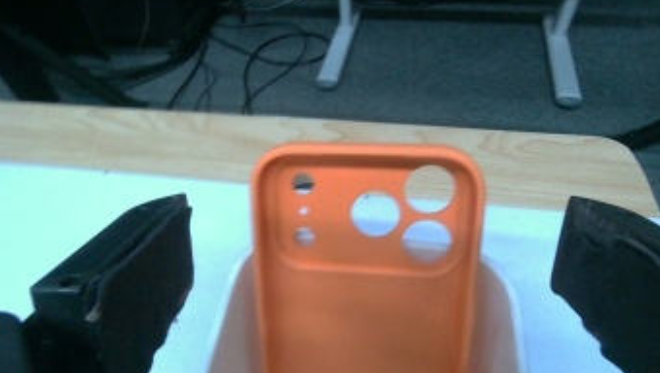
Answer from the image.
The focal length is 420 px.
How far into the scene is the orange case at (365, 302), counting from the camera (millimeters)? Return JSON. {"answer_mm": 152}
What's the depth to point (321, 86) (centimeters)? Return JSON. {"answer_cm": 140.0}
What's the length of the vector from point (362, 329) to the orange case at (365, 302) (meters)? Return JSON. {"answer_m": 0.011}
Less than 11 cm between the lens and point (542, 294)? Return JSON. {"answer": false}
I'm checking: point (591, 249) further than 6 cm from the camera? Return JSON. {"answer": true}
